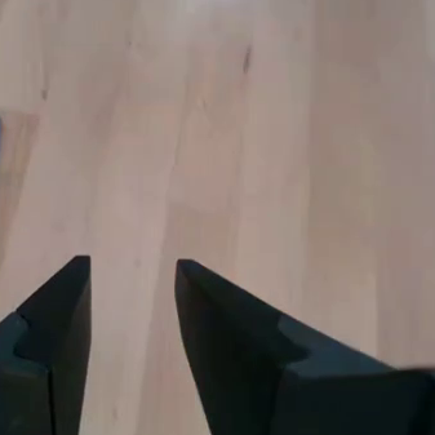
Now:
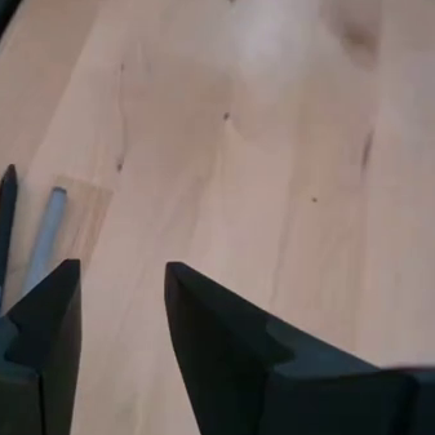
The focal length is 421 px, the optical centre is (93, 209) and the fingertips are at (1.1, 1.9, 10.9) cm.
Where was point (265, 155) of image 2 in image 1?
[163, 73]
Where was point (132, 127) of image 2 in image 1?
[51, 62]
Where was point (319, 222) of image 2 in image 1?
[206, 129]
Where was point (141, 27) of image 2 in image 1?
out of view
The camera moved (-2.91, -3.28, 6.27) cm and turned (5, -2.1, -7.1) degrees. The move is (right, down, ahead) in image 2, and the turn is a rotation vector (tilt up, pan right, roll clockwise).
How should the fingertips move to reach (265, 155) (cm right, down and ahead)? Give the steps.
In image 1: (163, 73)
Lens distortion: small
Corrected for the turn = (163, 73) rotated by (-5, 2.1, 7.1) degrees = (191, 122)
Parallax in x = 191 - 265 = -74 px
Pixels from centre = 191 - 93 = 98 px
Depth = (focal length * move right - pixels from centre * move ahead) / parallax = (421 * (-2.91) - 98 * 6.27) / (-74) = (-1225.11 - 614.46) / (-74) = -1839.57 / (-74) = 24.9 cm
Right of the camera = (x - centre x) * depth / focal length = (265 - 93) * 24.9 / 421 = 10.2 cm
Down from the camera = (y - centre y) * depth / focal length = (155 - 209) * 24.9 / 421 = -3.2 cm
From the fingertips = (right, down, depth) - fingertips = (10.2, -3.2, 24.9) - (1.1, 1.9, 10.9) = (9.1, -5.1, 14.0) cm
If I closed now, would that point be between the fingertips? no
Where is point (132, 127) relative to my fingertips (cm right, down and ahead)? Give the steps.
In image 1: (51, 62)
Lens distortion: small
Corrected for the turn = (51, 62) rotated by (-5, 2.1, 7.1) degrees = (83, 99)
Parallax in x = 83 - 132 = -49 px
Pixels from centre = 83 - 93 = -10 px
Depth = (focal length * move right - pixels from centre * move ahead) / parallax = (421 * (-2.91) - (-10) * 6.27) / (-49) = (-1225.11 - (-62.7)) / (-49) = -1162.41 / (-49) = 23.7 cm
Right of the camera = (x - centre x) * depth / focal length = (132 - 93) * 23.7 / 421 = 2.2 cm
Down from the camera = (y - centre y) * depth / focal length = (127 - 209) * 23.7 / 421 = -4.6 cm
From the fingertips = (right, down, depth) - fingertips = (2.2, -4.6, 23.7) - (1.1, 1.9, 10.9) = (1.1, -6.5, 12.8) cm
If I closed now, would that point be between the fingertips? no
